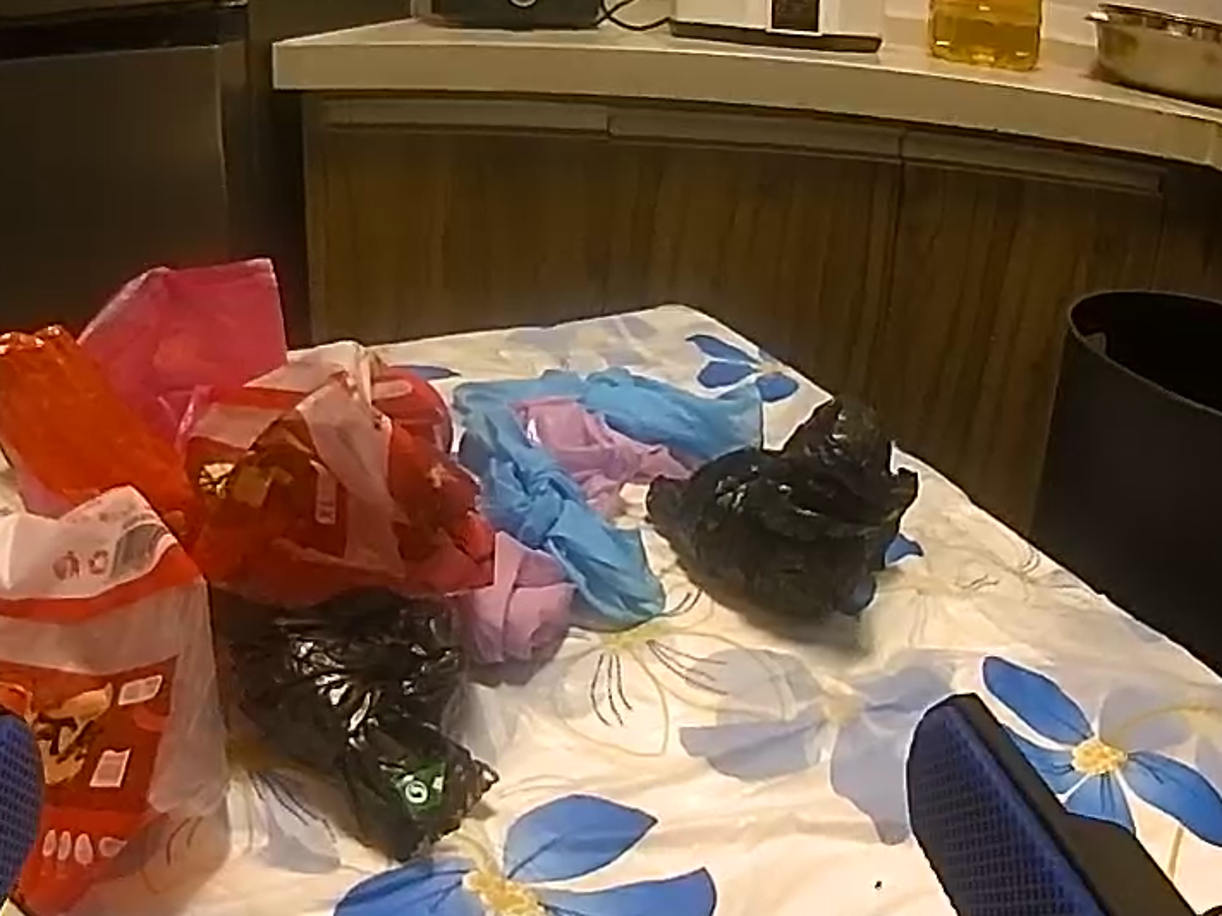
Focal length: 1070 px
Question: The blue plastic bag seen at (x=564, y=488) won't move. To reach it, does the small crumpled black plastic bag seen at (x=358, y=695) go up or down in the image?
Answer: Up.

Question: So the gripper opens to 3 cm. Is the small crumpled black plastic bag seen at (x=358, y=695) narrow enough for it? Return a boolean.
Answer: False

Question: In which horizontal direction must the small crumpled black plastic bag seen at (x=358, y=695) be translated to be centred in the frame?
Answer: Right.

